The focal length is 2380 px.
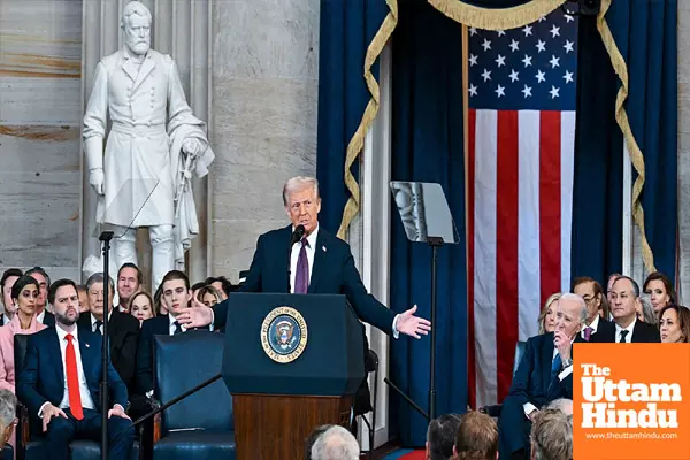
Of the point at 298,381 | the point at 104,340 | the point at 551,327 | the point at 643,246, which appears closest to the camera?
the point at 298,381

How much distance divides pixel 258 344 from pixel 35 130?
767 cm

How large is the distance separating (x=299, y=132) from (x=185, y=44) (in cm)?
97

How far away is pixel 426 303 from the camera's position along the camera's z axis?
52.9ft

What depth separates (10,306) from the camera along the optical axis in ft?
43.8

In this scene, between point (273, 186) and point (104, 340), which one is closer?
point (104, 340)

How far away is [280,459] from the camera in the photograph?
8972 mm

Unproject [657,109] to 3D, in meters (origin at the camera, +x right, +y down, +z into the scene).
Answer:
(2.00, -0.77, 15.26)

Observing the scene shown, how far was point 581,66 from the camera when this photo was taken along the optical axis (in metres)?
16.0

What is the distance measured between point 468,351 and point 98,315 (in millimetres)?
5127

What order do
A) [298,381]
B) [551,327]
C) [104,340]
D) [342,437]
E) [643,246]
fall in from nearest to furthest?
[342,437], [298,381], [104,340], [551,327], [643,246]

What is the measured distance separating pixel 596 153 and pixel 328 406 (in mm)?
7394

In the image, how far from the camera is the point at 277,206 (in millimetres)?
15887

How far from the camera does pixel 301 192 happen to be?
9660 mm

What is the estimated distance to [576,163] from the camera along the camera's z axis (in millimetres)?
16188

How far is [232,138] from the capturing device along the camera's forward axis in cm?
1583

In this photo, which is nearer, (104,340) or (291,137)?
(104,340)

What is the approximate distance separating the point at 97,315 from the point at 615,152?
446cm

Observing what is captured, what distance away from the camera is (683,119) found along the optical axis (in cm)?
1569

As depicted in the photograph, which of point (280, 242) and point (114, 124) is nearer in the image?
point (280, 242)

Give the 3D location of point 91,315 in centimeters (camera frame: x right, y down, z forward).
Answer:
(-140, 47, 1311)

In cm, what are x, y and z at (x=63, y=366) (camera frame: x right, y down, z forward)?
(-138, 67, 1167)

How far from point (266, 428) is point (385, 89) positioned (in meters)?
7.40
